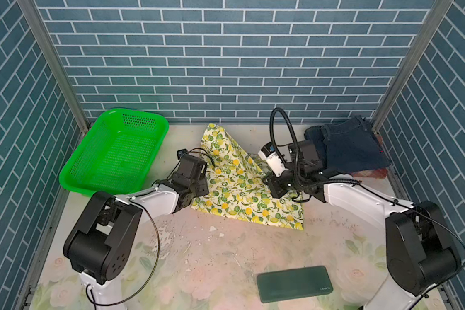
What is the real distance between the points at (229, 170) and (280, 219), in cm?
24.5
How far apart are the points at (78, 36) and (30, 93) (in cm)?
23.3
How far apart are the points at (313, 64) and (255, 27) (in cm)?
25.7
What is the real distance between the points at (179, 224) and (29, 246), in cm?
44.7
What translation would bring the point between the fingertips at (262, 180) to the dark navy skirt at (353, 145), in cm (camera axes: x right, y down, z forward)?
35.0, -11.2, 15.8
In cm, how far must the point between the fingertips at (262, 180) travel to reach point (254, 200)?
9.5
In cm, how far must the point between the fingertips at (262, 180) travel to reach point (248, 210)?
11.8
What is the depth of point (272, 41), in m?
1.000
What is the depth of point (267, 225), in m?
0.957
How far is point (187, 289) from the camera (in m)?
0.838
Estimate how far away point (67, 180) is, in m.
0.972
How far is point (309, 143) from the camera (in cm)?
73.8
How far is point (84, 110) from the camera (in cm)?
122.6
